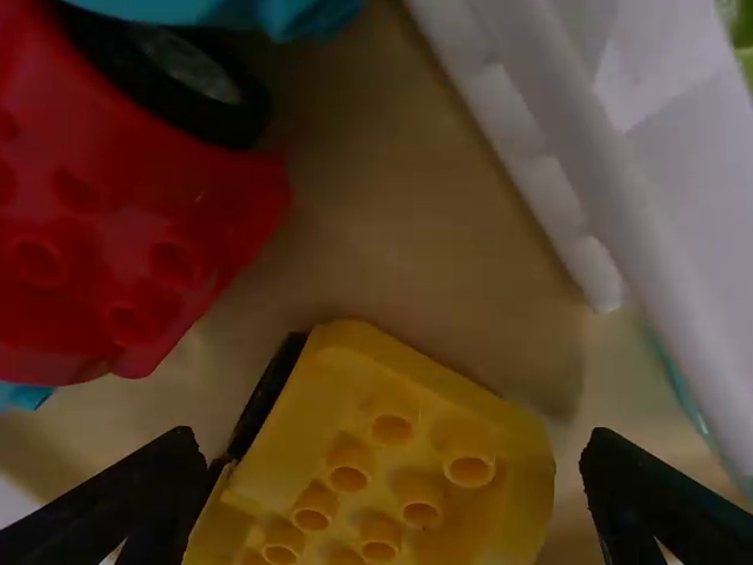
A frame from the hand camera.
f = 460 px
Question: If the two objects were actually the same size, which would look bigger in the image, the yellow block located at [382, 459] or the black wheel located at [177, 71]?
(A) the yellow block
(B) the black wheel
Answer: (B)

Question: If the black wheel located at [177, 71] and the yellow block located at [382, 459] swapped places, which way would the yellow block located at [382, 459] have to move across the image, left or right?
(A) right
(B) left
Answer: (B)

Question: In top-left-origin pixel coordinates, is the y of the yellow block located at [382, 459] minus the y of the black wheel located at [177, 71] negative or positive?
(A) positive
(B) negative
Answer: (A)

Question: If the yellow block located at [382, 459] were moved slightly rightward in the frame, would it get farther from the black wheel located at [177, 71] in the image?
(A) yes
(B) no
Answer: (A)

